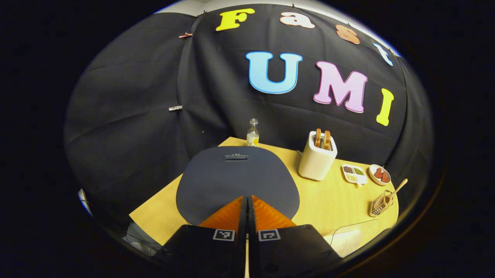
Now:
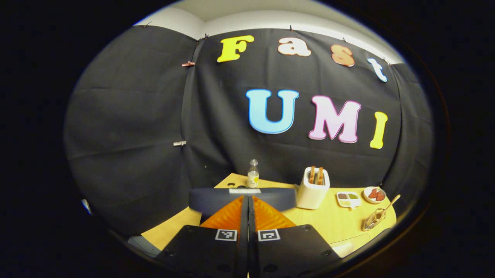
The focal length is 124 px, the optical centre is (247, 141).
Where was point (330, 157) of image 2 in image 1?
[336, 125]
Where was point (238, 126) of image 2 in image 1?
[237, 87]
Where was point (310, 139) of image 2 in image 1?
[314, 102]
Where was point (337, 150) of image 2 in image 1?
[343, 118]
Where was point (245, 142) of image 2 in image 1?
[244, 104]
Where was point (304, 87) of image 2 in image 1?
[308, 53]
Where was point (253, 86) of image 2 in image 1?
[254, 49]
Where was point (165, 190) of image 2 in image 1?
[161, 160]
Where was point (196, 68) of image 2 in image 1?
[194, 38]
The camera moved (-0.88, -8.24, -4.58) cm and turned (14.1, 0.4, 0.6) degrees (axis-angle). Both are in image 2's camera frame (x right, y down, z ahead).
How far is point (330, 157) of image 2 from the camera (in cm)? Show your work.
Same point in image 1: (336, 125)
Lens distortion: too large to triangulate
Depth: about 67.7 cm
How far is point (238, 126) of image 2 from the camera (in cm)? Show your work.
Same point in image 1: (237, 87)
Lens distortion: too large to triangulate
Depth: about 82.3 cm
